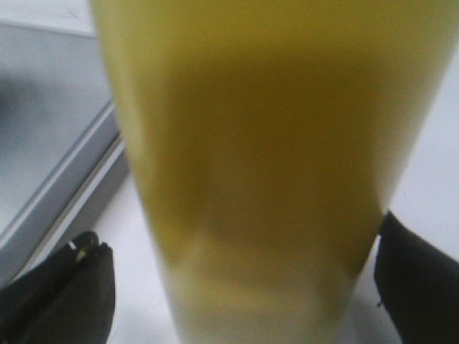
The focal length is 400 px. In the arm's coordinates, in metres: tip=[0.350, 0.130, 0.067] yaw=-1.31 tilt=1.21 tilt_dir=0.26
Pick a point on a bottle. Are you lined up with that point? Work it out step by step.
Bottle: at (261, 126)
Going straight down, the gripper lands at: (245, 341)
Error right in the picture ≈ 0.003 m
Error up in the picture ≈ -0.015 m (as if seen from straight overhead; perspective puts the point's pixel above the landing spot)
Picture right, in the arm's axes = (cos(yaw), sin(yaw)) = (cos(-1.31), sin(-1.31)) = (0.258, -0.966)
Picture up, in the arm's axes = (-sin(yaw), cos(yaw)) = (0.966, 0.258)
Move = error right * picture right + error up * picture up = 0.003 * (0.258, -0.966) + (-0.015) * (0.966, 0.258) = (-0.014, -0.007) m
New position = tip + move = (0.350, 0.130) + (-0.014, -0.007) = (0.336, 0.123) m
Length of the move = sqrt((-0.014)^2 + (-0.007)^2) = 0.016 m
Lined up (within 0.02 m)? 0.016 < 0.02, so yes
